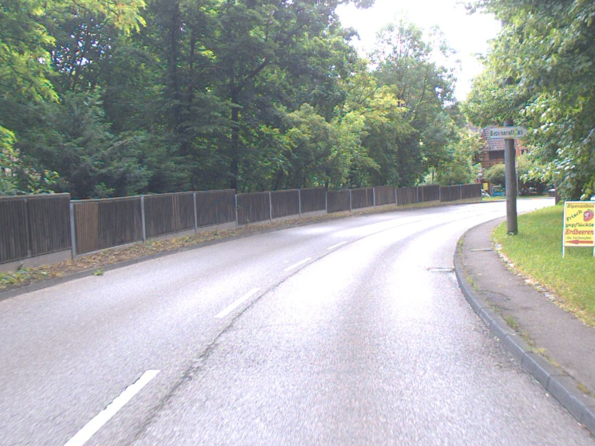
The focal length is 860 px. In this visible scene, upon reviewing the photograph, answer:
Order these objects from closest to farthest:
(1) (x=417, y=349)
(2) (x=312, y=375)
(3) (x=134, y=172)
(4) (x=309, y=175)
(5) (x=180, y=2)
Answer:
(2) (x=312, y=375) < (1) (x=417, y=349) < (3) (x=134, y=172) < (5) (x=180, y=2) < (4) (x=309, y=175)

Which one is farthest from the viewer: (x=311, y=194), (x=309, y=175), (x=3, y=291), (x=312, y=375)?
(x=309, y=175)

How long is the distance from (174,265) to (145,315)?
7008 mm

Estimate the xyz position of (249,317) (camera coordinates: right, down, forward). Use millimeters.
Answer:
(-579, 1094, 10479)

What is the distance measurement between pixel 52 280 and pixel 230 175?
15.7 m

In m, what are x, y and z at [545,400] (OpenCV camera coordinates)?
(1.88, 1.28, 6.46)

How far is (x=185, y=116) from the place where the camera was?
28.1 metres

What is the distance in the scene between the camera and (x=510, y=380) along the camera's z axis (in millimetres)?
7237

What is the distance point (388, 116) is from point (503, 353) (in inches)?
1667

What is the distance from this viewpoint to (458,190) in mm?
60301

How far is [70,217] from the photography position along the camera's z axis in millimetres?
15885

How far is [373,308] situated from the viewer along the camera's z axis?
11.3 m

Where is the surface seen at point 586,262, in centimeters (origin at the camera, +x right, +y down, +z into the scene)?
(506, 66, 1484)

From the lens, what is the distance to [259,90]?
104ft

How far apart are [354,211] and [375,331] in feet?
111

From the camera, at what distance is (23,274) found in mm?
13491

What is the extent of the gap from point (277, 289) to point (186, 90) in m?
16.8

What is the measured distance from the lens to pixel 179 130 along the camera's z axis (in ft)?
92.6

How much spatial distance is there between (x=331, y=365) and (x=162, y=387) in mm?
1614

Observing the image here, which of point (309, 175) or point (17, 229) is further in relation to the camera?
point (309, 175)

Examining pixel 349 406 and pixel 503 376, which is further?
pixel 503 376

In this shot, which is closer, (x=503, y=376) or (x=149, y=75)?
(x=503, y=376)

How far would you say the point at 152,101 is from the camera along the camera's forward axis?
99.9ft
